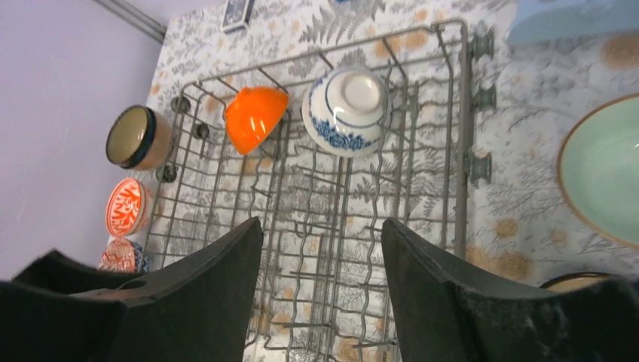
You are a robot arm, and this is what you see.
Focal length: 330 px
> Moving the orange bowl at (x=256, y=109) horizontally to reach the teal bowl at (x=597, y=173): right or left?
Right.
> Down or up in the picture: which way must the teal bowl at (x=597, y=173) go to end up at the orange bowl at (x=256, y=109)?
Up.
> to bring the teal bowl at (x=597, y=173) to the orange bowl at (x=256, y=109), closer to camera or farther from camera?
Farther.
